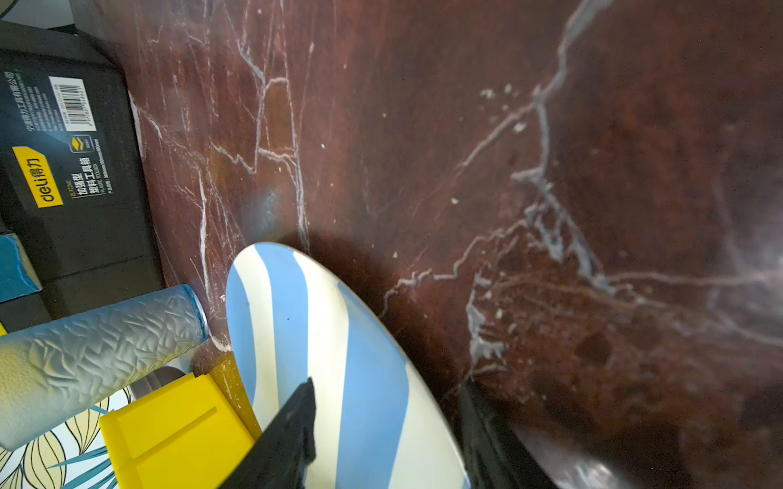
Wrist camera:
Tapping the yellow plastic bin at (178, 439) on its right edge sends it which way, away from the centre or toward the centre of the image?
Away from the centre.
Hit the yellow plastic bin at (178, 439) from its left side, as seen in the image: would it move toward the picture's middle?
Yes.
